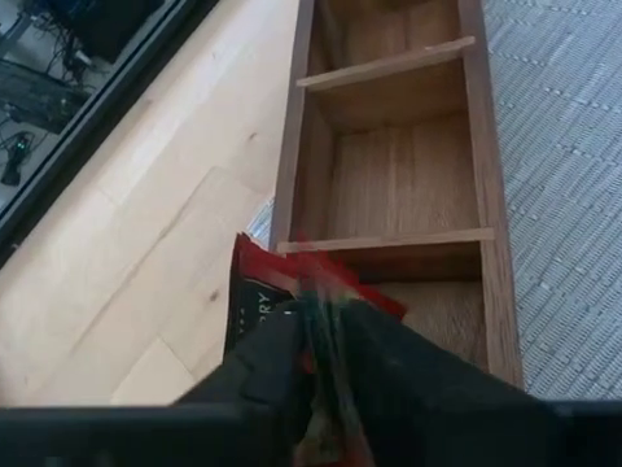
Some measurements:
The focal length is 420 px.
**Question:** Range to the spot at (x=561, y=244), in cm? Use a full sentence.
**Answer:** The spot at (x=561, y=244) has a depth from the camera of 15.8 centimeters.

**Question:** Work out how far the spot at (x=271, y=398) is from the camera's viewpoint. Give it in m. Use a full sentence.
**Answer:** The spot at (x=271, y=398) lies at roughly 0.060 meters from the camera.

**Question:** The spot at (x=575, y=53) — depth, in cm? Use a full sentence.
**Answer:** Along the camera's viewing axis, the spot at (x=575, y=53) is 18.7 centimeters out.

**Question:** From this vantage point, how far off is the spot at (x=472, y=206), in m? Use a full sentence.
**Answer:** Along the camera's viewing axis, the spot at (x=472, y=206) is 0.170 meters out.

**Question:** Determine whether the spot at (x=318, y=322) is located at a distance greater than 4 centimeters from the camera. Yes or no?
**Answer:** Yes.

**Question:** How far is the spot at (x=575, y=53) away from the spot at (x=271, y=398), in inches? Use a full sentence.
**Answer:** A straight line from the spot at (x=575, y=53) to the spot at (x=271, y=398) would be 7.9 inches long.

